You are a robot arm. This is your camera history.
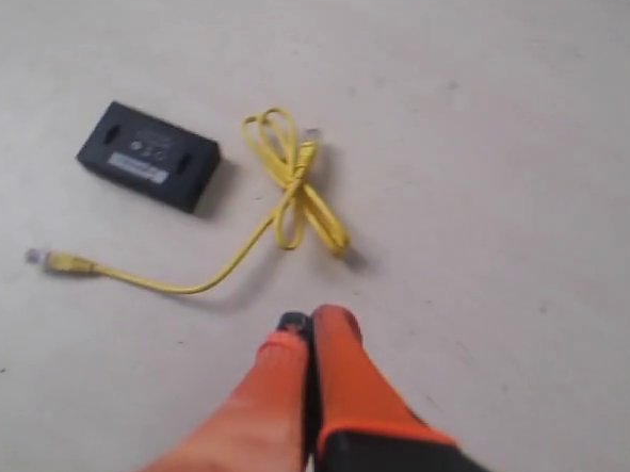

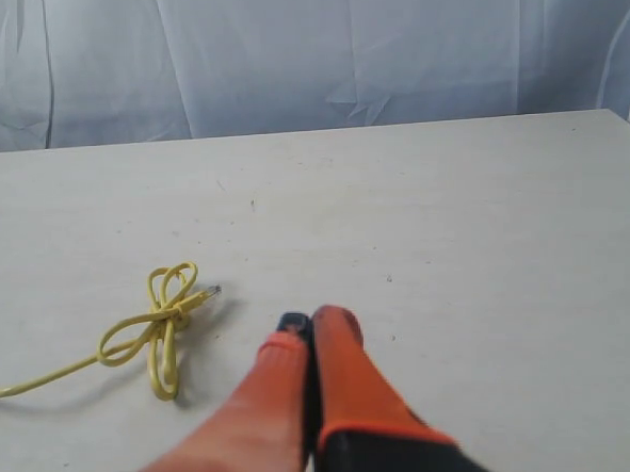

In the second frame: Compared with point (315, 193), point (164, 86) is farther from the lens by 0.179 metres.
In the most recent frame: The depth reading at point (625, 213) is 0.477 metres.
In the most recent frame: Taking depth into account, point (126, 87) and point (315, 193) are 0.362 metres apart.
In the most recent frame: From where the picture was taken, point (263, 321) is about 0.397 metres away.
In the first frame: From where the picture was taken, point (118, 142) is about 0.364 metres away.
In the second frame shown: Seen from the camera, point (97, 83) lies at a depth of 0.732 metres.
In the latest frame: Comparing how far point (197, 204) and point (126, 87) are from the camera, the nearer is point (197, 204).
